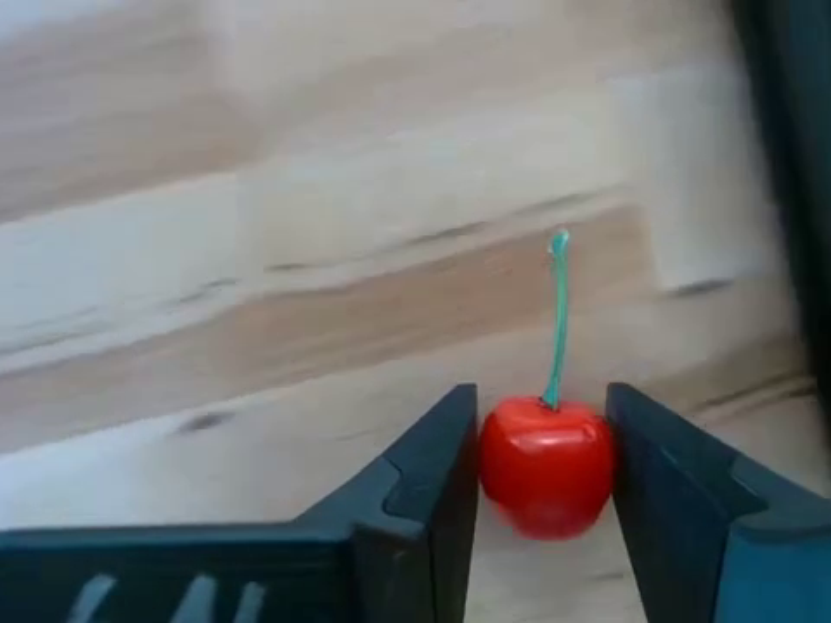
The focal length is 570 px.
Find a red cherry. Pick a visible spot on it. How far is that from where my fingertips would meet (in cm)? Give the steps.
Where the fingertips would meet: at (547, 410), depth: about 10.9 cm
Red cherry: at (547, 456), depth: about 9.5 cm
Ahead = object depth - fingertip depth = 9.5 - 10.9 = -1.4 cm
Right of the fingertips: about -0.1 cm
Down from the fingertips: about 0.5 cm
Total distance = sqrt(ahead^2 + right^2 + down^2) = sqrt((-1.4)^2 + (-0.1)^2 + 0.5^2) = 1.5 cm
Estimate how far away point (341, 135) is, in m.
0.114
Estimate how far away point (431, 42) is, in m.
0.115
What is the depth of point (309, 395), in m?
0.116
